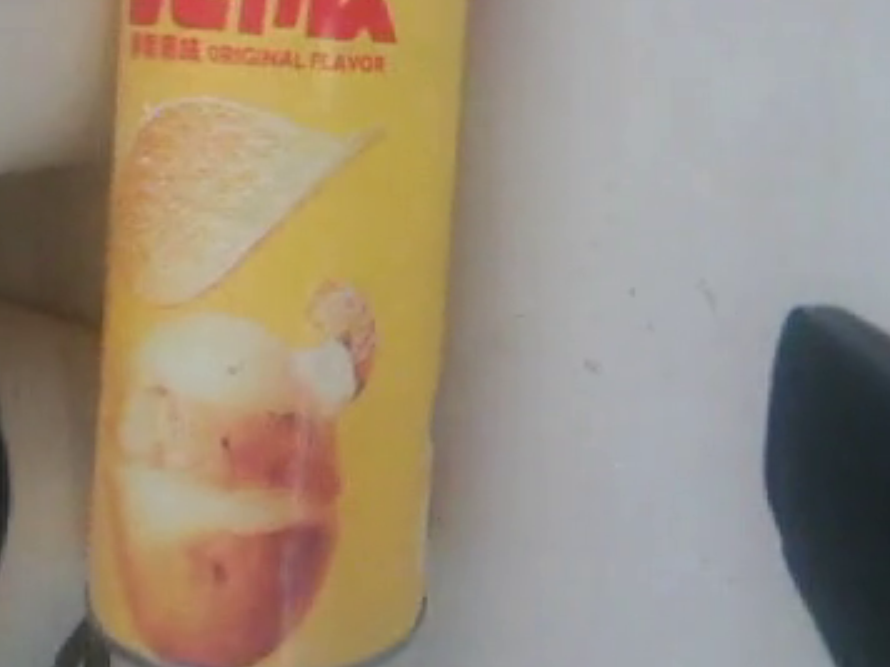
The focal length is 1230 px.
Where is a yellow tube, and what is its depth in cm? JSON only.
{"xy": [288, 191], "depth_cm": 19.4}
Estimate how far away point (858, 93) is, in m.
0.220
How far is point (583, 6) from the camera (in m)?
0.246
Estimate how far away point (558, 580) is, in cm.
25.1
